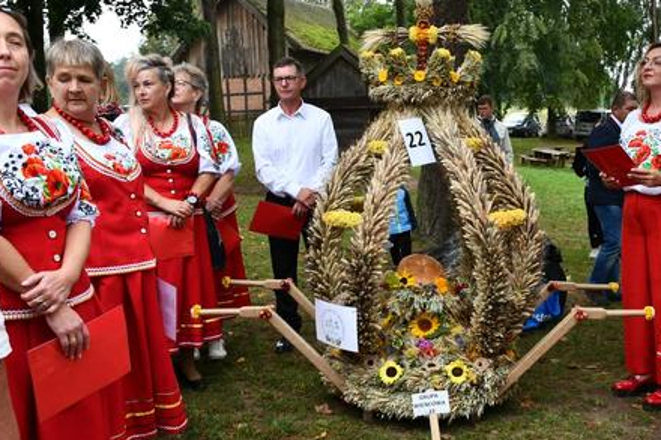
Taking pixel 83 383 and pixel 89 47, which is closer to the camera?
pixel 83 383

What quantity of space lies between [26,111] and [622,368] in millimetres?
4055

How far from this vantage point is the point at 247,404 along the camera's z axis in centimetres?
438

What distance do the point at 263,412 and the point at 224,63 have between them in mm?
29940

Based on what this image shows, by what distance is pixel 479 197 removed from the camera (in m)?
3.74

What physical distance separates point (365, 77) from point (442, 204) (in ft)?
12.3

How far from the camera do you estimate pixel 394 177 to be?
383cm

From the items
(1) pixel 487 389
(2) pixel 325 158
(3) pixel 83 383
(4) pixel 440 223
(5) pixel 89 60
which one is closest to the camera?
(3) pixel 83 383

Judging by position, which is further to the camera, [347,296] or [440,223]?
[440,223]

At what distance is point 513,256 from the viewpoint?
3807 millimetres

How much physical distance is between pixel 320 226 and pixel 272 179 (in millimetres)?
1527

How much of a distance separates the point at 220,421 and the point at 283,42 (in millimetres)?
9766

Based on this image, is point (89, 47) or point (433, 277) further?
point (433, 277)

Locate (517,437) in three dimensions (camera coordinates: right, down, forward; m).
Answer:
(1.01, 1.17, 3.71)

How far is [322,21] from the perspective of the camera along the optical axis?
3321 cm

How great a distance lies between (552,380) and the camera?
15.0 feet

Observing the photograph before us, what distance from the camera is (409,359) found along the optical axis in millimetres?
3904

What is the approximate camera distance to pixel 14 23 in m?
2.30

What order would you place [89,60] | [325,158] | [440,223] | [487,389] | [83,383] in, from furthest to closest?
[440,223]
[325,158]
[487,389]
[89,60]
[83,383]

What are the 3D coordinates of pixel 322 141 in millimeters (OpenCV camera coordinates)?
(-55, -583, 5374)

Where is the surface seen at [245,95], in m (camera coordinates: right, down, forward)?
(-3.67, -5.45, 31.88)

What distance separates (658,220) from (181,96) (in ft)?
10.2

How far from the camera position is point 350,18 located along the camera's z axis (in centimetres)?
2976
